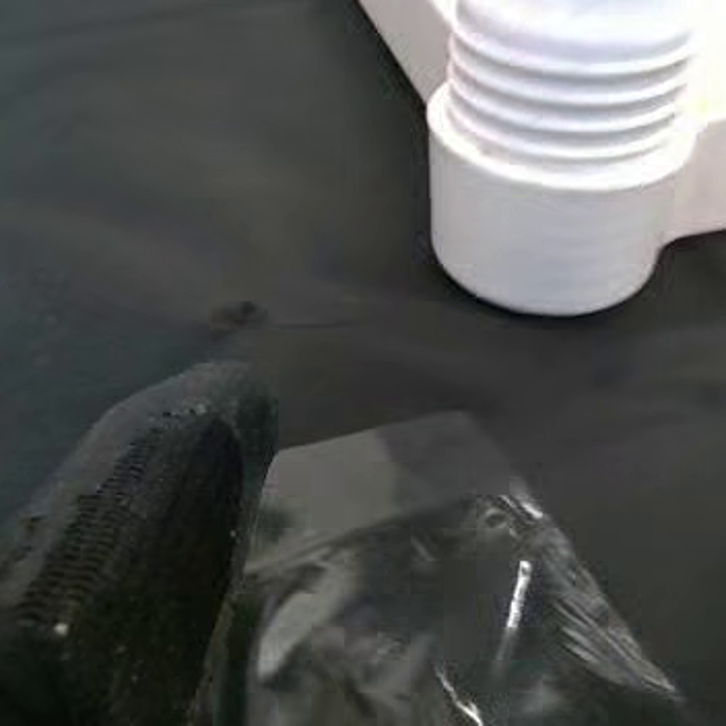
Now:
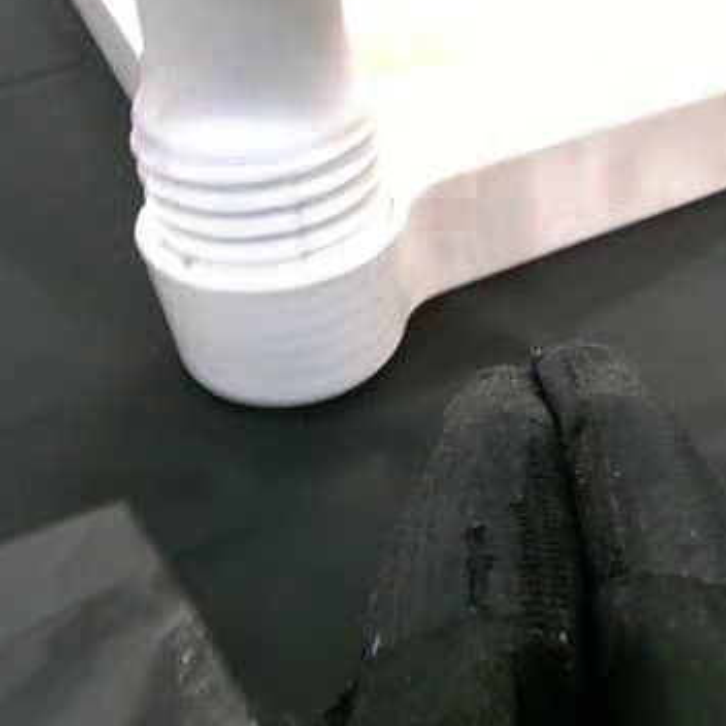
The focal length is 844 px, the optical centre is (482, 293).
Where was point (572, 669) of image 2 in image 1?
on the gripper
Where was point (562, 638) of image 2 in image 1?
on the gripper
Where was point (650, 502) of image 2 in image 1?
on the gripper
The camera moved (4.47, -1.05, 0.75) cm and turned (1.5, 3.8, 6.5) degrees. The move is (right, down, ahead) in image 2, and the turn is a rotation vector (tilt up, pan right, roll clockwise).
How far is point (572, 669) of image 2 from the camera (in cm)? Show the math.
In image 1: it moves with the camera, so can't triangulate
Depth by eye ≈ 6.0 cm
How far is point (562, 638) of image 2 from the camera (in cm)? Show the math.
In image 1: it moves with the camera, so can't triangulate
Depth by eye ≈ 6.1 cm
